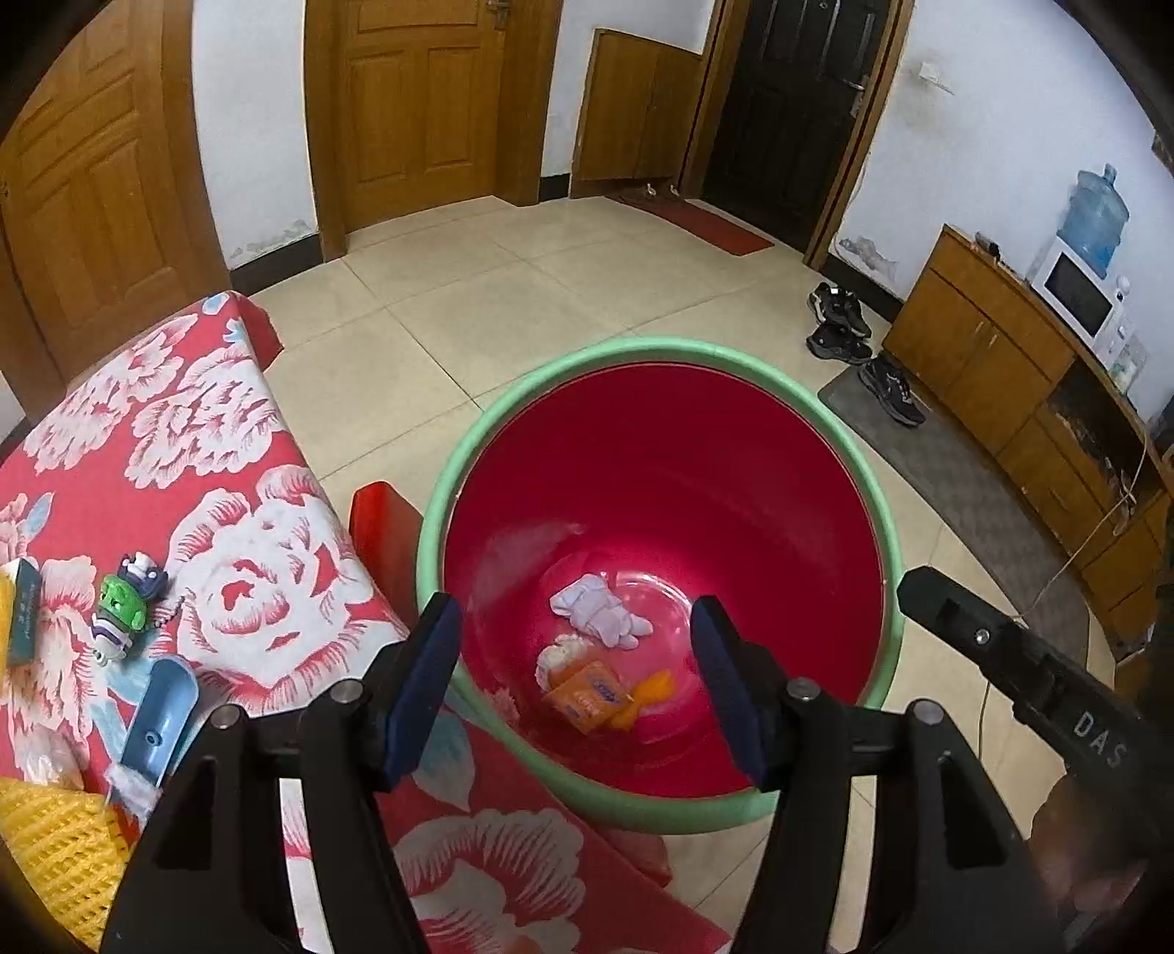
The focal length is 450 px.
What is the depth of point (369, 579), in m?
0.137
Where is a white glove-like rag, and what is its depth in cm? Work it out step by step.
Pixel: (599, 621)
Edge pixels: (569, 585), (632, 647)
Apparent span = sqrt((632 - 569)^2 + (647 - 585)^2) = 88 px
Actual span: about 8.1 cm
Distance from the camera = focal length * actual span / apparent span = 450 * 8.1 / 88 = 41.4 cm
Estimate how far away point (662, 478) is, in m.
0.332
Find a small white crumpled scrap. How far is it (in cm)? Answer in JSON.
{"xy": [558, 654], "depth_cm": 35.4}
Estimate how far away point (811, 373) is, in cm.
121.7
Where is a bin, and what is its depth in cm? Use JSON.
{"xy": [888, 558], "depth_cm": 19.5}
